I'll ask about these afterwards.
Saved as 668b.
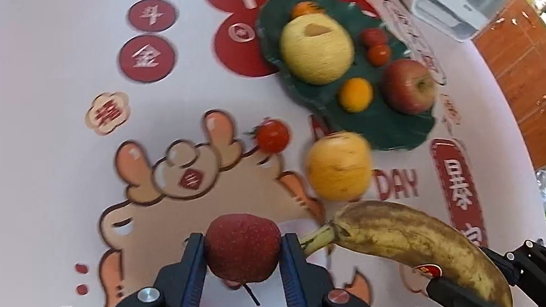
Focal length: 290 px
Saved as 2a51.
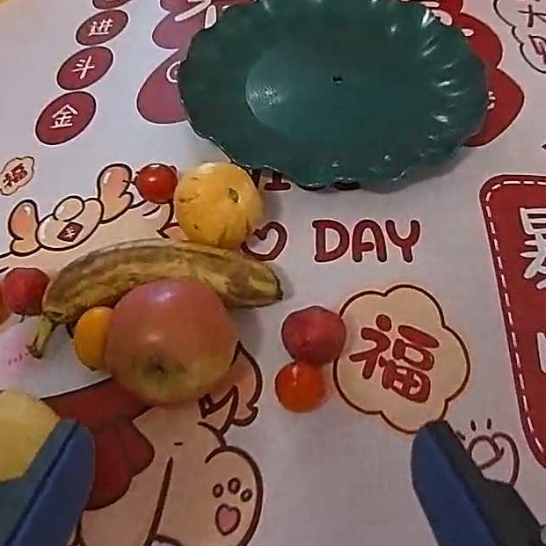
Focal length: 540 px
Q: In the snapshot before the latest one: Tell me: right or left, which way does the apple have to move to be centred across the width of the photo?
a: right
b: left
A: b
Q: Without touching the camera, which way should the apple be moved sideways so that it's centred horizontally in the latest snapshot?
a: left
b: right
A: b
